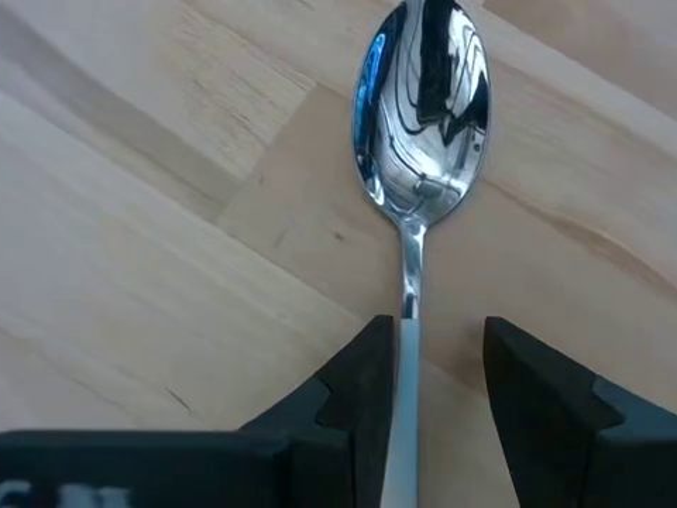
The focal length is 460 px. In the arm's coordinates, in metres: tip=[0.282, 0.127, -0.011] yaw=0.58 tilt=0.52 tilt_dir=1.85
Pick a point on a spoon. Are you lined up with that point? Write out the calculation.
Spoon: at (421, 96)
Where the gripper would land: (430, 338)
Gap right in the image ≈ -0.005 m
Gap up in the image ≈ 0.057 m
Image right, in the arm's axes = (cos(yaw), sin(yaw)) = (cos(0.58), sin(0.58)) = (0.836, 0.548)
Image up, in the arm's axes = (-sin(yaw), cos(yaw)) = (-0.548, 0.836)
Move = gap right × image right + gap up × image up = -0.005 × (0.836, 0.548) + 0.057 × (-0.548, 0.836) = (-0.035, 0.045) m
New position = tip + move = (0.282, 0.127) + (-0.035, 0.045) = (0.247, 0.172) m
Distance to move = √((-0.035)² + 0.045²) = 0.057 m
Lined up (within 0.02 m)? 0.057 ≥ 0.02, so no
